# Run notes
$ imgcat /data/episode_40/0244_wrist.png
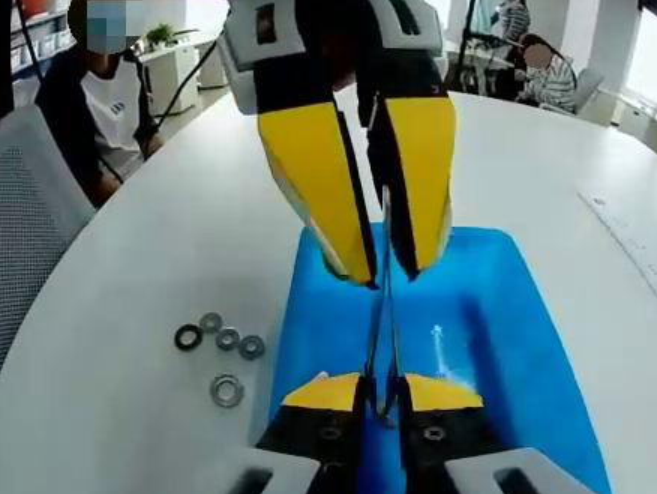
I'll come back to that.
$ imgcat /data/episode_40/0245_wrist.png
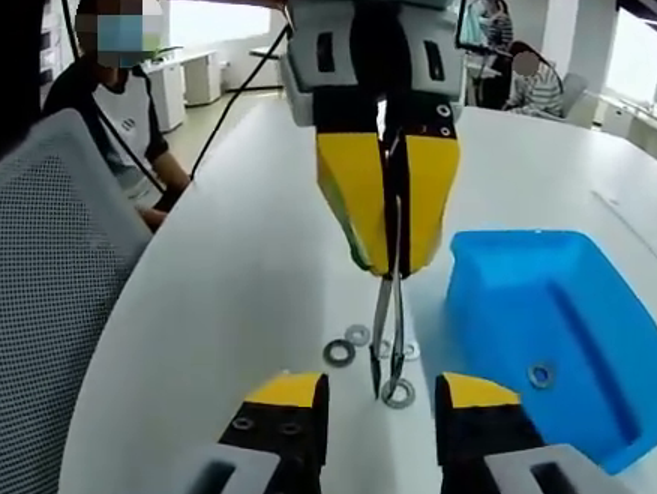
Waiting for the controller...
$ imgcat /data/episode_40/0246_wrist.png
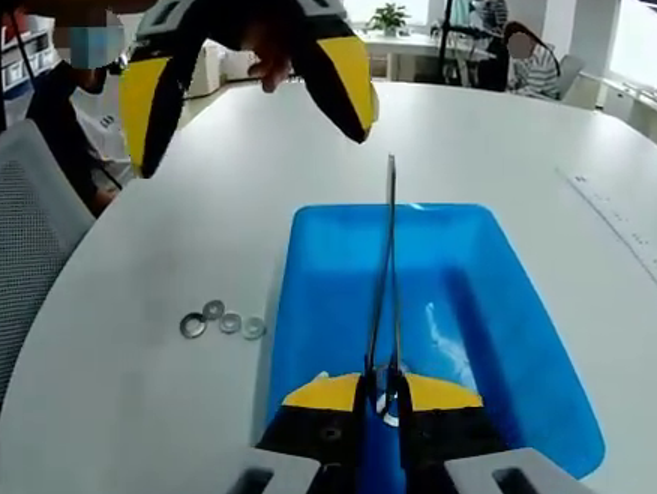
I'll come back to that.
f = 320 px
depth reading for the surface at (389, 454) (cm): 12
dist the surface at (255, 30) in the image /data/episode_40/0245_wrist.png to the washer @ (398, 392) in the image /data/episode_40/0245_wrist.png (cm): 463
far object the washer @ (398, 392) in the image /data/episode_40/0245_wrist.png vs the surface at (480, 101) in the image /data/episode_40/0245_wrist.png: surface at (480, 101) in the image /data/episode_40/0245_wrist.png
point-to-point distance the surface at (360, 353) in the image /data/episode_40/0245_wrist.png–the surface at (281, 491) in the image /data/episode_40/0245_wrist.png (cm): 13
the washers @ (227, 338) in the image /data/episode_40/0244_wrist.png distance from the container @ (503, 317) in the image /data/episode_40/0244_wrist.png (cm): 16
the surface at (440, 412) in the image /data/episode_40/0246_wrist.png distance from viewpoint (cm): 8
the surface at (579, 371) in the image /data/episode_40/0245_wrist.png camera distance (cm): 15
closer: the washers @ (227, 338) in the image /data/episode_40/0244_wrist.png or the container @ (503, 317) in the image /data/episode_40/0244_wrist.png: container
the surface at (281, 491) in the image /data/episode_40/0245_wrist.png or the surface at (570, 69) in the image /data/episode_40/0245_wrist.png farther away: surface at (570, 69) in the image /data/episode_40/0245_wrist.png
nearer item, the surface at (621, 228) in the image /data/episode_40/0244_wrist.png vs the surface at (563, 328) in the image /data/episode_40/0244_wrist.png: surface at (563, 328) in the image /data/episode_40/0244_wrist.png
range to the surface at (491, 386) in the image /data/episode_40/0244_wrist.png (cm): 14
